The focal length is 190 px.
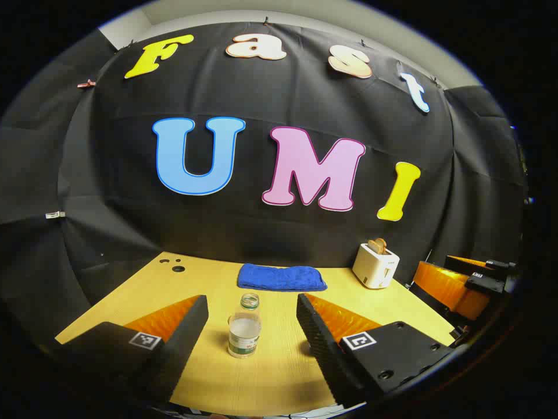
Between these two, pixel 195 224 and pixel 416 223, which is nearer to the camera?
pixel 195 224

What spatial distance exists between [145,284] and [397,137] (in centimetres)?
116.9

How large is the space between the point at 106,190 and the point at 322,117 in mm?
899

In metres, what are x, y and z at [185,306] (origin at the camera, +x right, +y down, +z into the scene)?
(-0.067, 0.083, 0.109)

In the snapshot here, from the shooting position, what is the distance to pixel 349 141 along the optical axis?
61.5cm

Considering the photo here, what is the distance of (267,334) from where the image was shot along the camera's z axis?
38.6 centimetres

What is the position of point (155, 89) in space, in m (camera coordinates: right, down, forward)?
(-0.441, -0.522, 0.445)

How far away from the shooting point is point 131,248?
0.610 metres

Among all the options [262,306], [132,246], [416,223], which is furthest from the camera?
[416,223]

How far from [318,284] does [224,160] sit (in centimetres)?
60.8

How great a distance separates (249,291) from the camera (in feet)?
1.915

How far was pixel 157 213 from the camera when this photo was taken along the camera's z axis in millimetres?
600

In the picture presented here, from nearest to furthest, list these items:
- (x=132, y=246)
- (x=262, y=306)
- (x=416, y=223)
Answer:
(x=262, y=306) → (x=132, y=246) → (x=416, y=223)

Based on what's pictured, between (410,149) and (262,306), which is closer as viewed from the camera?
(262,306)

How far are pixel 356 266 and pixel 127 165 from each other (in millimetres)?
1090

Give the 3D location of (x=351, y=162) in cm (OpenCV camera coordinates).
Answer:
(26.9, -19.6, 63.7)

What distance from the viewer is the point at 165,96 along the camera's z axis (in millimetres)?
466

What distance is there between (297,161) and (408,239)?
0.722 m

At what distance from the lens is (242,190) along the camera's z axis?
2.045 ft

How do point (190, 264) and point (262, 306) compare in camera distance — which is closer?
point (262, 306)

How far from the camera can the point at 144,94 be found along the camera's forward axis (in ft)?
1.443

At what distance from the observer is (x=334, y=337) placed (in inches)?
3.14

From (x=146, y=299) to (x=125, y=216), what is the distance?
40.5 centimetres
